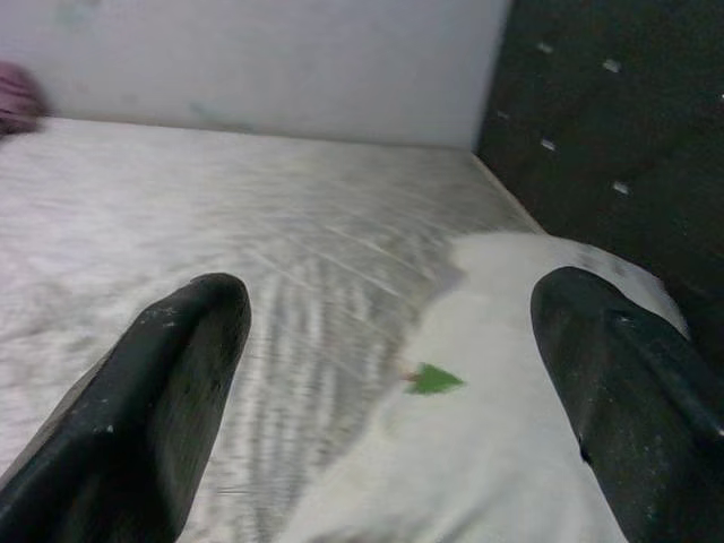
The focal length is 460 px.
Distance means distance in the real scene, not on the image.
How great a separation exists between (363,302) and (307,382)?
186 mm

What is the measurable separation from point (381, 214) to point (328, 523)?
0.705m

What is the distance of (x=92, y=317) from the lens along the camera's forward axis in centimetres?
61.5

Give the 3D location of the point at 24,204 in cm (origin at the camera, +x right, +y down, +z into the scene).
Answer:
(-62.4, -12.1, 84.6)

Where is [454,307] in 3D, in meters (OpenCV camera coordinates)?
(0.094, 0.040, 0.500)

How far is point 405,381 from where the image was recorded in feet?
1.363

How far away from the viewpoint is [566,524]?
0.301 m

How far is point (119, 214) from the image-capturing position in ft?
2.791

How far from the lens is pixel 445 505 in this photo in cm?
31.9

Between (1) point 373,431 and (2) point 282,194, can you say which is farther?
(2) point 282,194

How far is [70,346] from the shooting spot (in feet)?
1.856

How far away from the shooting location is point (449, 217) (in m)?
0.992

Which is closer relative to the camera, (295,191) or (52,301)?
(52,301)

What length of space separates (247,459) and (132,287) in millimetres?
345

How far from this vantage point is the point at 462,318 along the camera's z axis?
0.476 metres

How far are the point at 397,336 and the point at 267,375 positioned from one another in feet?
0.636

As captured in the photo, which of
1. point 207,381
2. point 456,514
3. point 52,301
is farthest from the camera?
point 52,301

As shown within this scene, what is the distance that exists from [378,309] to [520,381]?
337mm

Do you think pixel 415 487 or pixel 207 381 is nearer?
pixel 207 381

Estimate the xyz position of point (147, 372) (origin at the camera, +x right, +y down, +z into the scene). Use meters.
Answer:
(-0.030, 0.014, 0.063)

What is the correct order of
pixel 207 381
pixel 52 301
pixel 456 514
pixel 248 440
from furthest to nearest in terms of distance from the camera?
pixel 52 301 > pixel 248 440 > pixel 456 514 > pixel 207 381

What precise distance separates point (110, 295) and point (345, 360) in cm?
34.7

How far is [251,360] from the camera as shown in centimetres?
58.3
